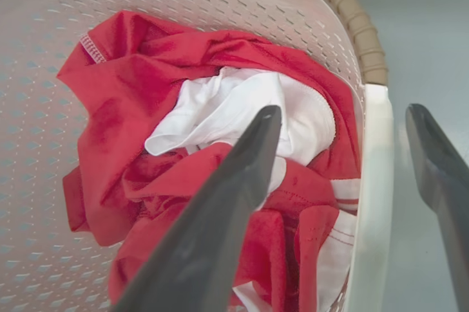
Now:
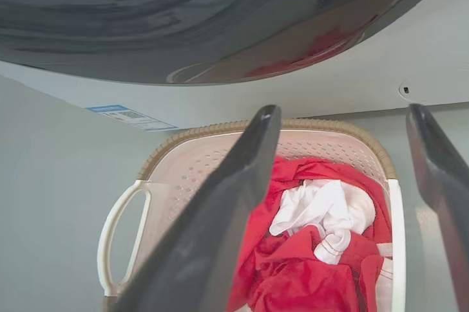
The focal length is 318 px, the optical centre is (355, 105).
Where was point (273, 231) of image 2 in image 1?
[153, 147]
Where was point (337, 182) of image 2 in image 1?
[275, 76]
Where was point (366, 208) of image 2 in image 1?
[321, 124]
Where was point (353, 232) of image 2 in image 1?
[292, 162]
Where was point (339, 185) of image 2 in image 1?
[276, 82]
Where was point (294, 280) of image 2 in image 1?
hidden
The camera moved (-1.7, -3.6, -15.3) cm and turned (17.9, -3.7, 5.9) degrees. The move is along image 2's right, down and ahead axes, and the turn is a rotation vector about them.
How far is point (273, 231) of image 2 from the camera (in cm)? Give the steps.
In image 1: (153, 147)
Lens distortion: small
With the camera's turn undone = (153, 147) rotated by (-17.9, 3.7, -5.9) degrees = (172, 274)
Parallax in x = 172 - 273 = -101 px
Pixels from centre = 172 - 355 = -183 px
Depth = (focal length · move right - pixels from centre · move ahead) / parallax = (318 · (-1.7) - (-183) · (-15.3)) / (-101) = (-540.6 - 2799.9) / (-101) = -3340.5 / (-101) = 33.1 cm
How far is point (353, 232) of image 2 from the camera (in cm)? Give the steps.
In image 1: (292, 162)
Lens distortion: small
With the camera's turn undone = (292, 162) rotated by (-17.9, 3.7, -5.9) degrees = (319, 279)
Parallax in y = 279 - 232 = 47 px
Pixels from centre = 279 - 105 = 174 px
Depth = (focal length · move down - pixels from centre · move ahead) / parallax = (318 · (-3.6) - 174 · (-15.3)) / 47 = (-1144.8 - (-2662.2)) / 47 = 1517.4 / 47 = 32.3 cm
